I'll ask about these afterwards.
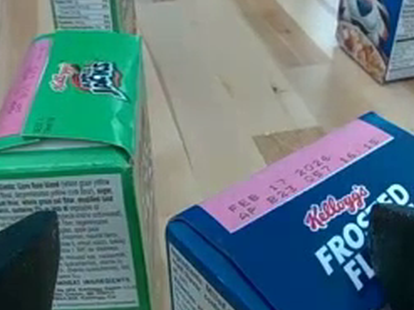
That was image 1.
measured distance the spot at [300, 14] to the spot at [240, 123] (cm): 18.5
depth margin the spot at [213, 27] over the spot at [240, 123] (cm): 11.5
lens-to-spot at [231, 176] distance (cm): 32.2
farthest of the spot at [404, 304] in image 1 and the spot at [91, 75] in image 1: spot at [91, 75] in image 1
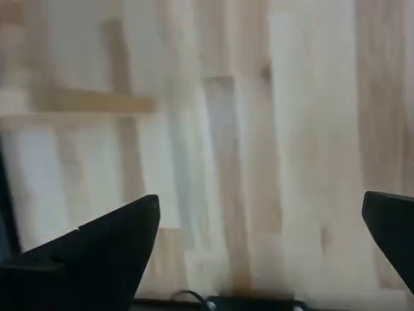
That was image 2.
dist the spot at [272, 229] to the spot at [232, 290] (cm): 9.4
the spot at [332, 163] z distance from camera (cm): 27.7
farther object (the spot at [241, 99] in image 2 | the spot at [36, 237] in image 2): spot at [36, 237] in image 2
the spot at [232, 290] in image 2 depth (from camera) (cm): 33.2
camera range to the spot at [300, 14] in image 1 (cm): 50.1
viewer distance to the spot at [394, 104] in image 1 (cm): 38.2
